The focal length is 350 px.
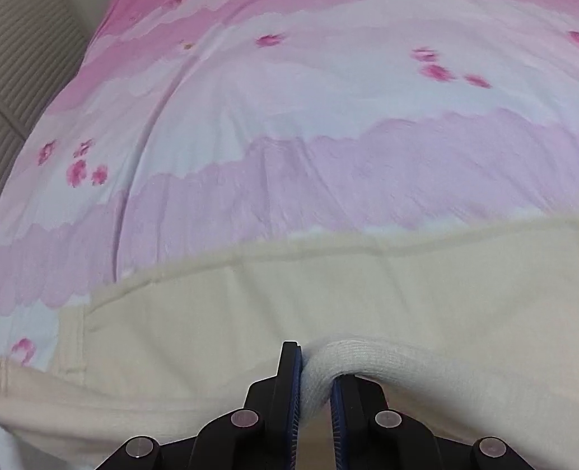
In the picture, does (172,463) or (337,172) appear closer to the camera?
(172,463)

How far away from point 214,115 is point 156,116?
118mm

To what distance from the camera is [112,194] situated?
436 mm

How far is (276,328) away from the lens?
0.929 feet

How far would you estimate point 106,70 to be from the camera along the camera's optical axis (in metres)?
0.710

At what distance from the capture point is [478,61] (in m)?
0.377

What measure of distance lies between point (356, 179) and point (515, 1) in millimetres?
593

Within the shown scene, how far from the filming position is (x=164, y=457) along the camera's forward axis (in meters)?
0.063

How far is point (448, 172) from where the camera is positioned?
313 millimetres

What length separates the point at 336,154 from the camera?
1.169 feet

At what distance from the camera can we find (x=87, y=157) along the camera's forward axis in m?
0.483

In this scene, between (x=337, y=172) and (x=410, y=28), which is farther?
(x=410, y=28)

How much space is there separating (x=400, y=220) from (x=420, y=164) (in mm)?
67

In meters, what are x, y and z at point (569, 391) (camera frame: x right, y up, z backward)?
(0.229, -0.126, -0.191)

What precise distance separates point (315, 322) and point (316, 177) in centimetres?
15.0

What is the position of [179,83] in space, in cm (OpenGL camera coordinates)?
(-18.3, 25.0, -51.0)

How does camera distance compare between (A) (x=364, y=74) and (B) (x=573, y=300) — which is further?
(A) (x=364, y=74)

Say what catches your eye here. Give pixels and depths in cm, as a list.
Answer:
- pants [420,294]: 26.9 cm
- bed sheet [364,70]: 40.4 cm
